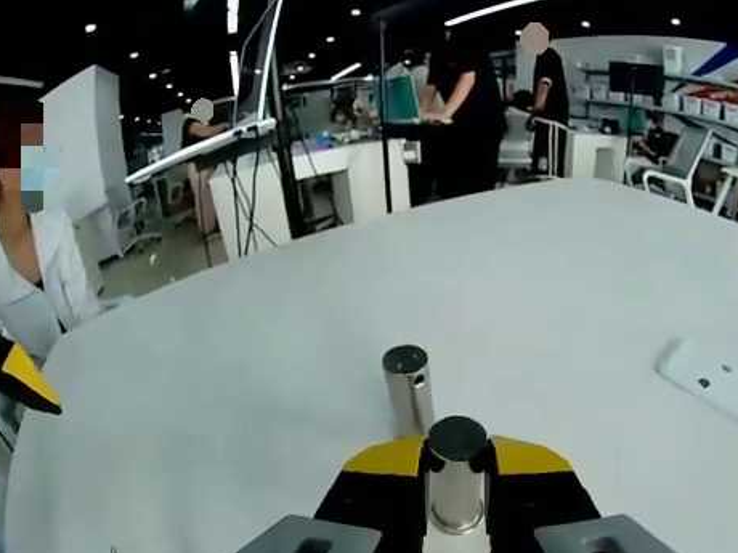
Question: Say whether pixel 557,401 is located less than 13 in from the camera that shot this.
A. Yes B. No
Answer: A

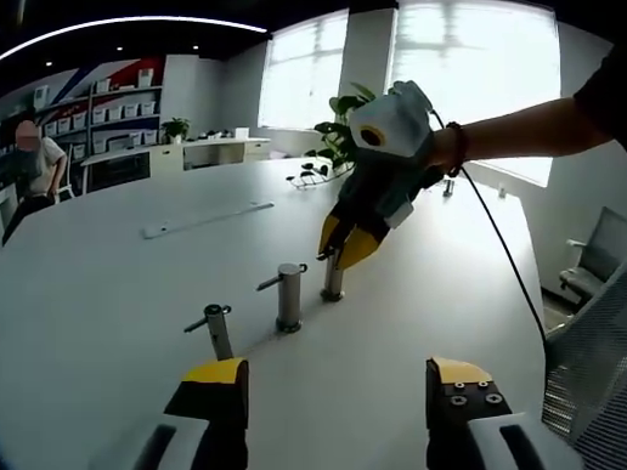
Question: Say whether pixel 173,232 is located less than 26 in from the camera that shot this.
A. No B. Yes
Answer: B

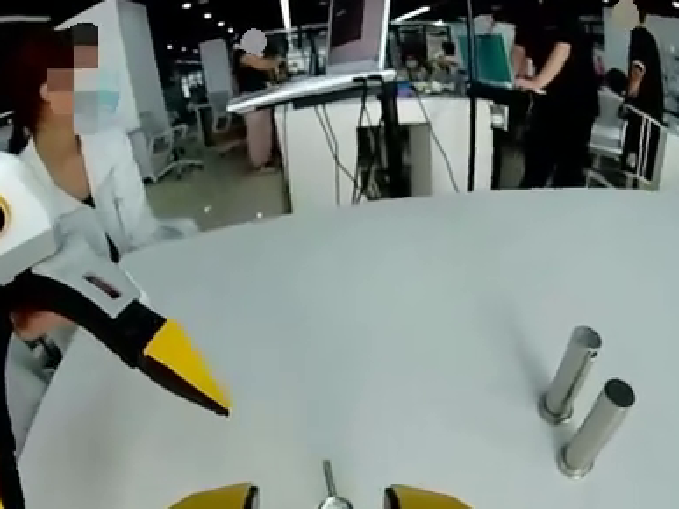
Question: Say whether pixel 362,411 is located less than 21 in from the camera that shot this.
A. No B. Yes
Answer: B

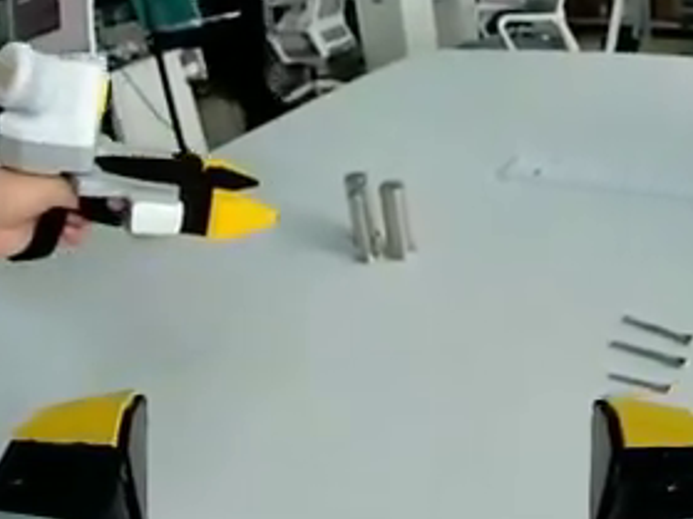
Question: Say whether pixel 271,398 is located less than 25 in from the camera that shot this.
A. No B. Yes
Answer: B

